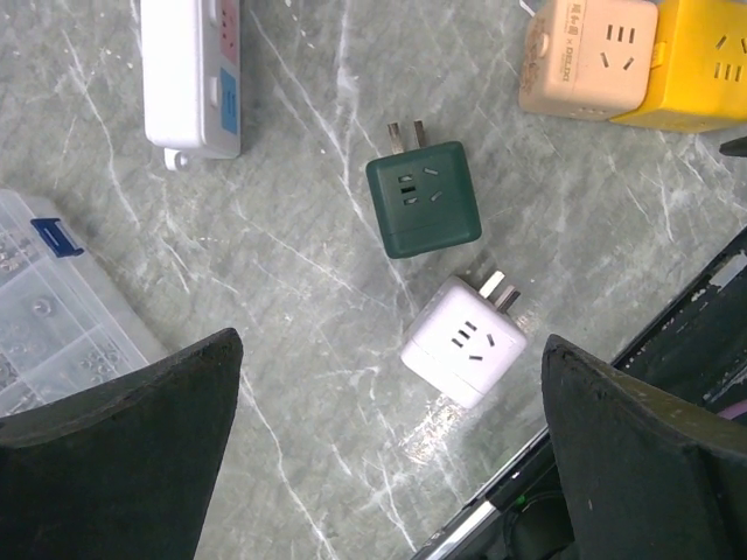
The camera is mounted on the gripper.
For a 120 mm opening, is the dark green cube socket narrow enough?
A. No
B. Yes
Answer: B. Yes
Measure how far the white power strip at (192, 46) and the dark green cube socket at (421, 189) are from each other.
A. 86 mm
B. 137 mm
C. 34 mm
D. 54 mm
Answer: B. 137 mm
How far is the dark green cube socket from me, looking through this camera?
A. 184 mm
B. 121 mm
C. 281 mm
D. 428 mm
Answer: C. 281 mm
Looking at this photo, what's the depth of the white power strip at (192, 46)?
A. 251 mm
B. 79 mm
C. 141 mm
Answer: A. 251 mm
